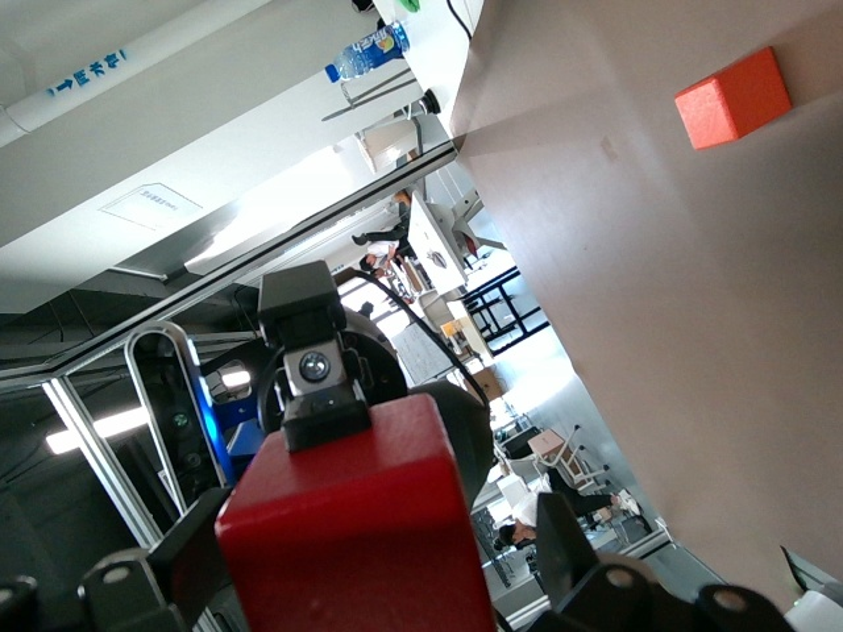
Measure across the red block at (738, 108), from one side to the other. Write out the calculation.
Physical size ≈ 4.8 cm
Opposite edges: (720, 71), (749, 131)
Size in the image = √((749 - 720)² + (131 - 71)²) = 67 px
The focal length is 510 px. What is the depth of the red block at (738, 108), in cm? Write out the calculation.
Depth = focal length · physical size / size in the image = 510 · 4.8 / 67 = 36.5 cm
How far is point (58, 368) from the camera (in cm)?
134.3
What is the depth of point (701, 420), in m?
0.773
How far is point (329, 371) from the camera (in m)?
0.162
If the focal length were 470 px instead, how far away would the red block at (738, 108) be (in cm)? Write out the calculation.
Depth = focal length · physical size / size in the image = 470 · 4.8 / 67 = 33.7 cm
